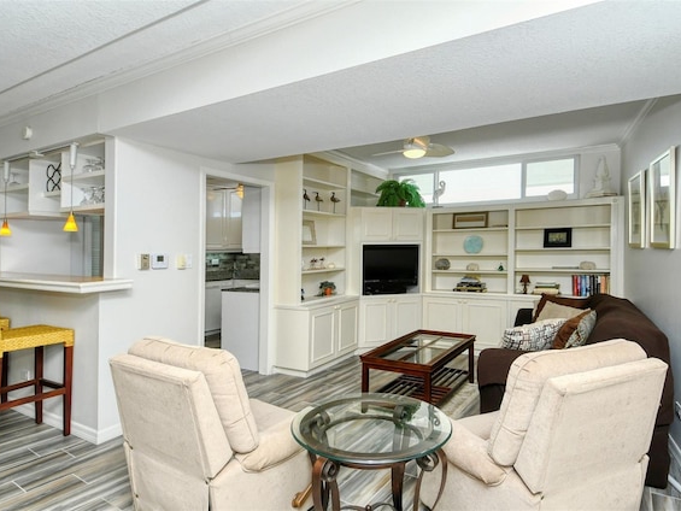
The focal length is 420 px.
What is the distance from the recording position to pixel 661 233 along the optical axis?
279 cm

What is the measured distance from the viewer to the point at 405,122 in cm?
263

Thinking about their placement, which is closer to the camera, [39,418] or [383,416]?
[383,416]

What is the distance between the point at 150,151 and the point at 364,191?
319cm

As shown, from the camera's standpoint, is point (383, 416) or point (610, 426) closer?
point (610, 426)

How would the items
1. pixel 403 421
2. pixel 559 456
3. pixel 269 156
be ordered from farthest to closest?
1. pixel 269 156
2. pixel 403 421
3. pixel 559 456

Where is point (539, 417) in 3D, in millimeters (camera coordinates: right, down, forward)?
(751, 612, 1557)

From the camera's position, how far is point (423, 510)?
2.14 metres

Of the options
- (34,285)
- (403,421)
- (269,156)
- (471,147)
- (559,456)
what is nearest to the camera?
(559,456)

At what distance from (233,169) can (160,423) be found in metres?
2.71

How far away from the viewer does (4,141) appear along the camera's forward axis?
12.8 feet

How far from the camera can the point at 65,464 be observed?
8.96 feet

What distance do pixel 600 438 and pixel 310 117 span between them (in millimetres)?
2217

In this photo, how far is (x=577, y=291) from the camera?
190 inches

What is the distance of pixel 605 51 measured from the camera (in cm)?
169

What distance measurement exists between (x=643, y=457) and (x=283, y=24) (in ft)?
8.74

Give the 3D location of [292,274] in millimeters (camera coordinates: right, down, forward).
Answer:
(-504, 197, 4451)

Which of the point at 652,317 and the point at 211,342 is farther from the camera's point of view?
the point at 211,342

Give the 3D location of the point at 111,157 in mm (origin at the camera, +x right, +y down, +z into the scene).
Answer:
(-1665, -716, 3122)

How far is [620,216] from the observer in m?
4.52

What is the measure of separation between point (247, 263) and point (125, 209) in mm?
3490

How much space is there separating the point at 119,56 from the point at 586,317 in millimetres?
3469

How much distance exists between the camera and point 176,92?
256 cm
